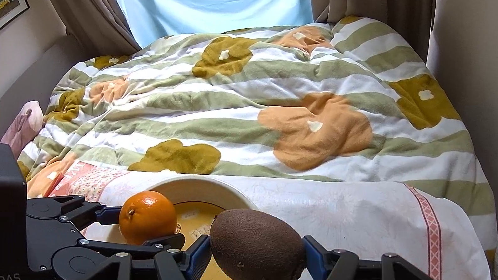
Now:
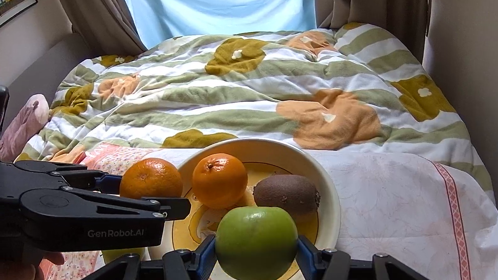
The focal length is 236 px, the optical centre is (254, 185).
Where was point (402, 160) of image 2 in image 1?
[378, 198]
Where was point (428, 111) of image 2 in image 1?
[428, 117]
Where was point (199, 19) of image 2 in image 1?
[192, 16]
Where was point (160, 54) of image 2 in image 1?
[152, 54]
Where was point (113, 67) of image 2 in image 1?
[106, 68]
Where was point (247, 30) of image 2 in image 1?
[241, 25]
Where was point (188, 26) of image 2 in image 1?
[182, 23]
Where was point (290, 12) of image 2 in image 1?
[286, 6]
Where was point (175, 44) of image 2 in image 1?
[165, 44]
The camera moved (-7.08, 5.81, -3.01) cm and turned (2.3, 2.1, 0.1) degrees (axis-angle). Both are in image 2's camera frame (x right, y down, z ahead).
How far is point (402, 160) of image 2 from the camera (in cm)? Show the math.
Same point in image 1: (378, 198)
Lens distortion: too large to triangulate
Depth ≈ 27.0 cm
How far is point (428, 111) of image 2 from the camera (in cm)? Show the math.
Same point in image 1: (428, 117)
Lens distortion: too large to triangulate
Depth ≈ 52.7 cm
